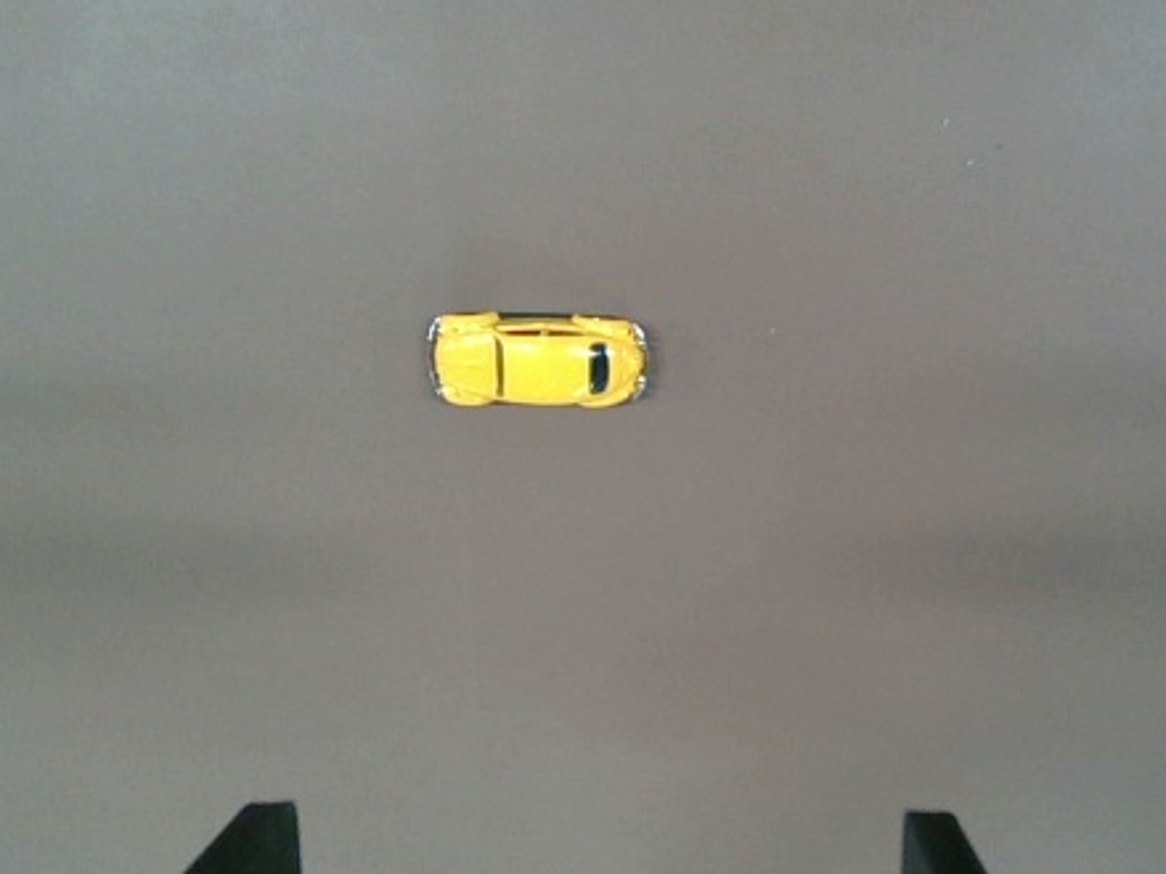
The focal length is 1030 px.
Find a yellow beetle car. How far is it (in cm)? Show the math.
Location: (531, 361)
Endpoints: (430, 360), (647, 360)
Size in pixels = 647 − 430 = 217 px
Actual size ≈ 10.9 cm
Depth = focal length × actual size / size in pixels = 1030 × 10.9 / 217 = 51.7 cm
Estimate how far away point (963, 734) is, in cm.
59.9
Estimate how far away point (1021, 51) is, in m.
0.488
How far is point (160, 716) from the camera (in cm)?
60.6
